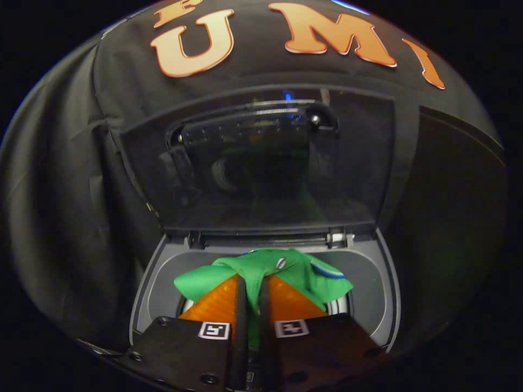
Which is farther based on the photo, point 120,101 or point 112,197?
point 112,197

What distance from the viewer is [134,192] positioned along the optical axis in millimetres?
672

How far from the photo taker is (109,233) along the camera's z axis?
54.6cm

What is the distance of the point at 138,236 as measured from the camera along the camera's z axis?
0.741 m

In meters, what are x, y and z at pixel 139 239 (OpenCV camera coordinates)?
(-0.632, 0.254, 0.749)

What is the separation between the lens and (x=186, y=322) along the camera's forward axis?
59 millimetres

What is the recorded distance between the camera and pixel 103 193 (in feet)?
1.660

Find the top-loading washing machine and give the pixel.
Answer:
(161, 283)

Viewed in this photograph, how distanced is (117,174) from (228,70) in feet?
2.053

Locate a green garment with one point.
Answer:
(291,272)

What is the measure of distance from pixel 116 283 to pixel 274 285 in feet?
2.840

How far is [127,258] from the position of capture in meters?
0.648

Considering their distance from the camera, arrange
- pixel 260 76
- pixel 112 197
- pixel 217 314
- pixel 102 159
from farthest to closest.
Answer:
pixel 112 197 > pixel 102 159 > pixel 260 76 > pixel 217 314

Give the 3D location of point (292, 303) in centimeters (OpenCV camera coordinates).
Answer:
(2.1, 7.6, 9.1)

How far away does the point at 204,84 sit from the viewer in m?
0.434

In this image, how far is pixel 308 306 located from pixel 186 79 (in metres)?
0.674

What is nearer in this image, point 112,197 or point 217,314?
point 217,314

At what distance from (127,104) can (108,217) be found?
1.800 feet

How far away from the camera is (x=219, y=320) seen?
0.234ft
